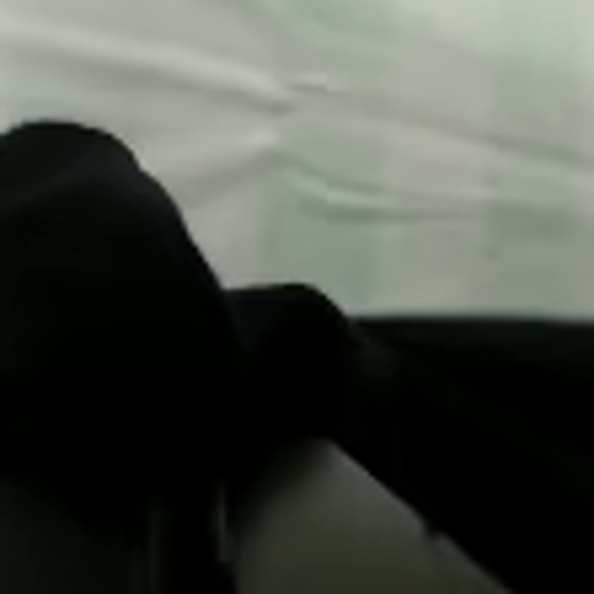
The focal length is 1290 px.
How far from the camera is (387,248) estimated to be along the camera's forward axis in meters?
0.383

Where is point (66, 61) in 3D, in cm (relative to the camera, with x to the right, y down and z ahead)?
(-6.0, -6.2, 33.1)

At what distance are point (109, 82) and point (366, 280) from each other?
0.096m

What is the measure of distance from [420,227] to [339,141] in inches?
1.45

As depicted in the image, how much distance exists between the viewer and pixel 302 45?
0.374 metres

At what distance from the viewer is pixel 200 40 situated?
35.5cm

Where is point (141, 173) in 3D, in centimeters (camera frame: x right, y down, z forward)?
(-4.1, -3.2, 33.6)

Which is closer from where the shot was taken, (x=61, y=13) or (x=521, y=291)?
(x=61, y=13)

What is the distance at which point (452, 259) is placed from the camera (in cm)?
39.6

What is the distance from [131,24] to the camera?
343 mm

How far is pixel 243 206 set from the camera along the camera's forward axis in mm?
357

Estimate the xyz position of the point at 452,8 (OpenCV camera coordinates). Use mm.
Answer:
(49, -92, 407)

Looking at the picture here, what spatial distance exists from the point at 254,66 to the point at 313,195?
4.1cm

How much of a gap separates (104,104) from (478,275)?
0.435ft

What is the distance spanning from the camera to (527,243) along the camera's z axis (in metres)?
0.413

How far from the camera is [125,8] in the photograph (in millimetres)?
342

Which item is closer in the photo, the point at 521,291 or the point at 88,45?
the point at 88,45

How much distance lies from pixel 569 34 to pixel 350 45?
9.2cm

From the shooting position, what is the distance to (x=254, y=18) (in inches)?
14.39

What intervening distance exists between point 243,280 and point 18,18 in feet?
0.308
